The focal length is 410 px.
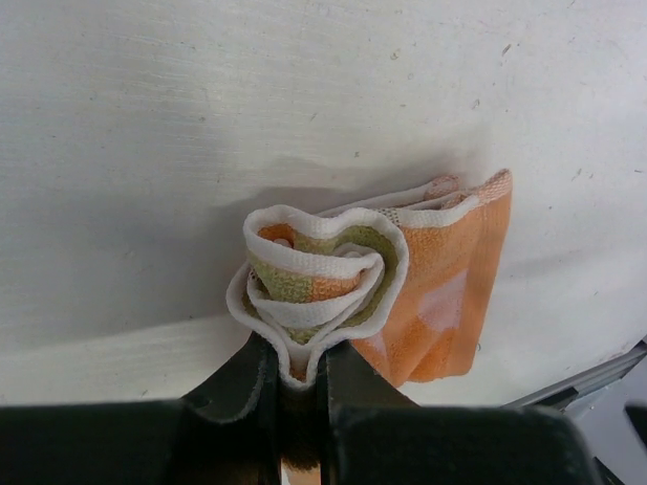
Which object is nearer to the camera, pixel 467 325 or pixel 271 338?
pixel 271 338

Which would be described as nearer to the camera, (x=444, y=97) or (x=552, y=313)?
(x=444, y=97)

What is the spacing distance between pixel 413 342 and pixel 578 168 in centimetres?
11.9

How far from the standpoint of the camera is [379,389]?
0.078 meters

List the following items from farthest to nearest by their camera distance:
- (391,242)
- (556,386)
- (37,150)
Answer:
(556,386) > (391,242) > (37,150)

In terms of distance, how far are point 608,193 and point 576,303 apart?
5.14 inches

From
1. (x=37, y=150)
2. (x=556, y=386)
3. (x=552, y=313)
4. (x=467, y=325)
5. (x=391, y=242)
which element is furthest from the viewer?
(x=556, y=386)

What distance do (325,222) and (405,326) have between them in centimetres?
7.4

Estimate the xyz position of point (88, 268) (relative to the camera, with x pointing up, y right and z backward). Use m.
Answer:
(-0.007, -0.065, -0.113)

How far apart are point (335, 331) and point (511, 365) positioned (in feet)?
0.984

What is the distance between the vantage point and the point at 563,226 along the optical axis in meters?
0.229

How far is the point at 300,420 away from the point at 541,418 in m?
0.073

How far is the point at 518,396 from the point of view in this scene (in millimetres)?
437

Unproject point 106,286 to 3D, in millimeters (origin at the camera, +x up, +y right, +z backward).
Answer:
(-13, -63, -119)

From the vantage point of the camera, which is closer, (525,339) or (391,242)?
(391,242)

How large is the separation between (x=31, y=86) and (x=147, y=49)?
0.078 ft

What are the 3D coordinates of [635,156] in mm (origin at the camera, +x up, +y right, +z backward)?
(47, 170, -217)

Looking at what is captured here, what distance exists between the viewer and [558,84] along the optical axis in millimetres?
154

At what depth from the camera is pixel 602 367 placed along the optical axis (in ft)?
1.772

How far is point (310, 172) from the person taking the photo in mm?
127

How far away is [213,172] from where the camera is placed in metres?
0.112

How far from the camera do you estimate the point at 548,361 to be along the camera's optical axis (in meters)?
0.403

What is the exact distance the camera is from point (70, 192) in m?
0.099
